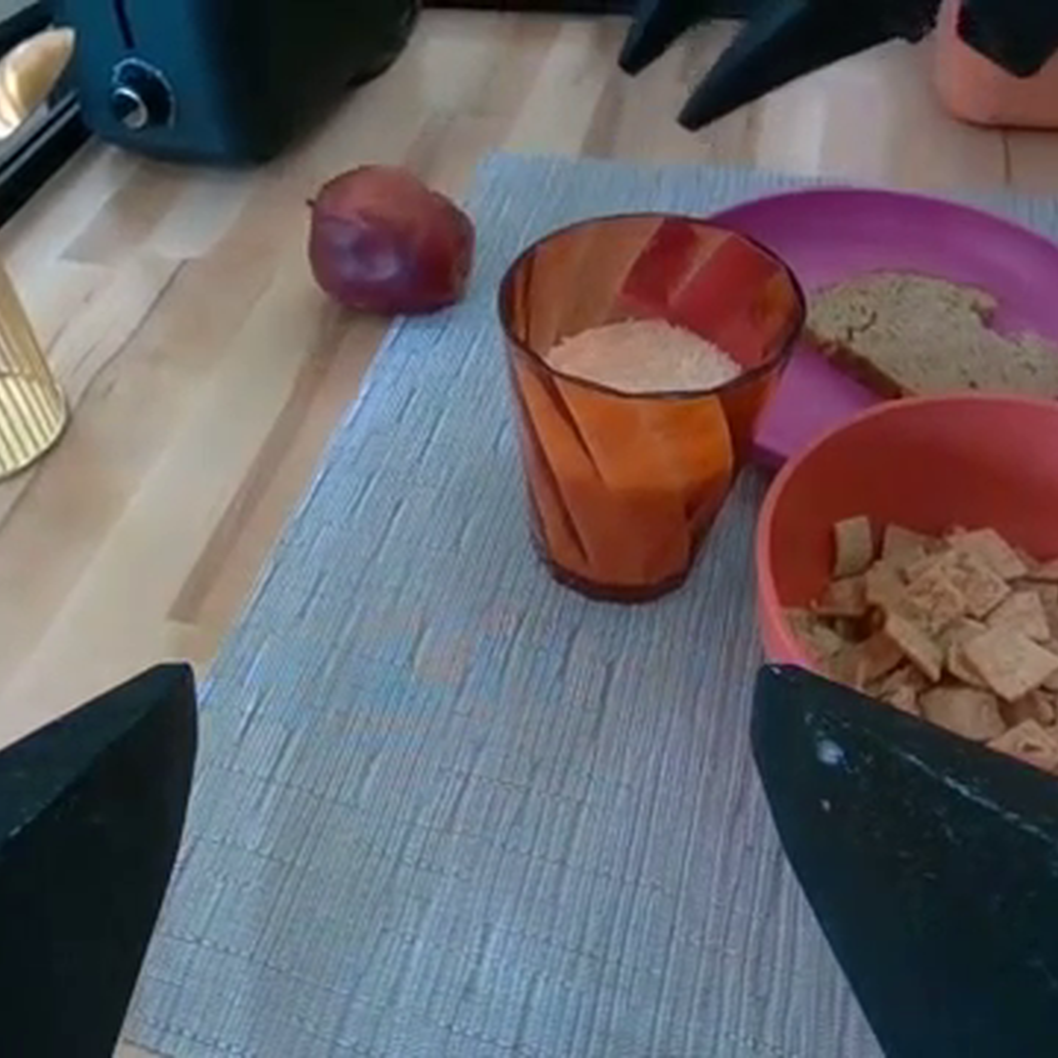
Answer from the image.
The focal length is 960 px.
- Quick check: the orange-tinted cup at (633, 456) wider than 150 mm? (Y/N)
- N.
- Please tell me the depth of the red-orange bowl as seen from the camera. In millimetres, please.
- 303 mm from the camera.
- I'd like the distance from the camera to the orange-tinted cup at (633, 456). In millimetres, please.
- It's about 281 mm away.
